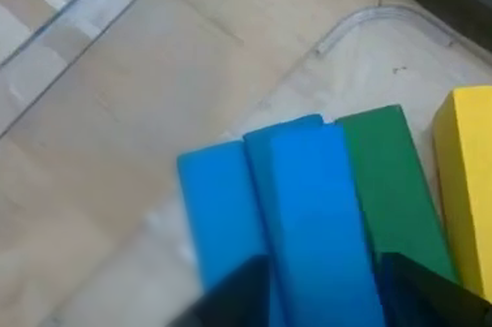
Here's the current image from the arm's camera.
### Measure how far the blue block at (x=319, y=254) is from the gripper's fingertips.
Approximately 2 cm.

